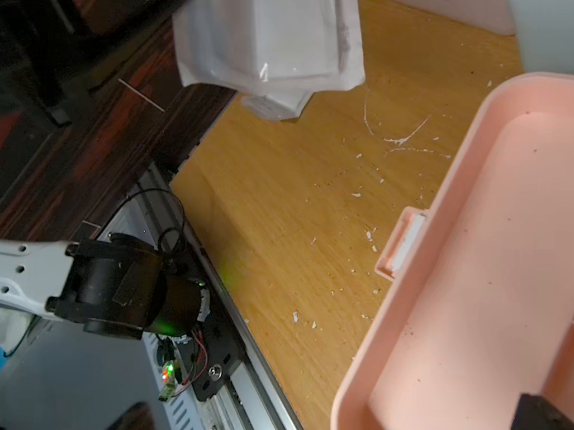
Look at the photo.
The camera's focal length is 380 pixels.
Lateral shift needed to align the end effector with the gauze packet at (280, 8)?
The side offset from the fingertips to the gauze packet at (280, 8) works out to 0.031 m to the left.

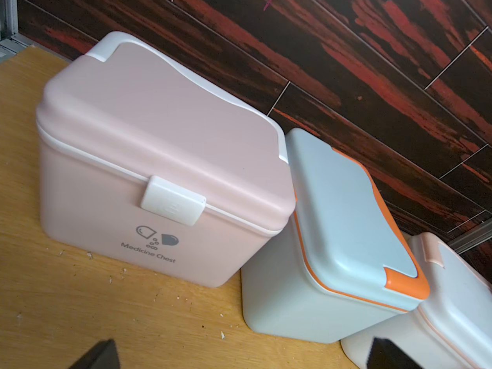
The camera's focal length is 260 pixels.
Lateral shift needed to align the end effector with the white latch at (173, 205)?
The side offset from the fingertips to the white latch at (173, 205) works out to 0.052 m to the left.

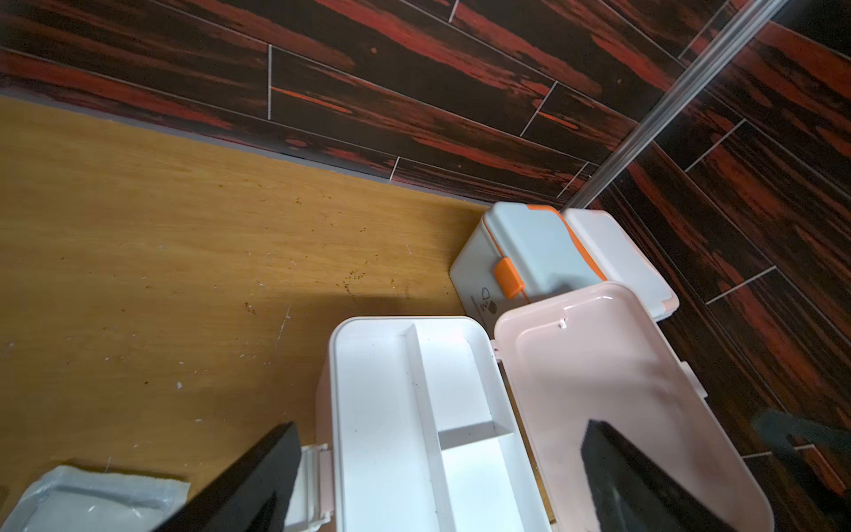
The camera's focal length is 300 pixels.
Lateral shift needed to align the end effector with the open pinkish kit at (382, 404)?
The side offset from the fingertips to the open pinkish kit at (382, 404) works out to 0.044 m to the left.

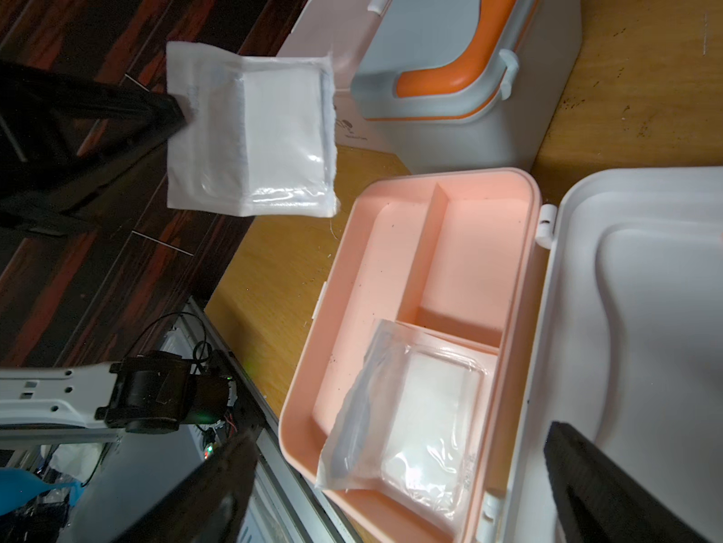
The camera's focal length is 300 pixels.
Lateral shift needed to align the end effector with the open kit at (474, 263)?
The side offset from the fingertips to the open kit at (474, 263) works out to 0.055 m to the right.

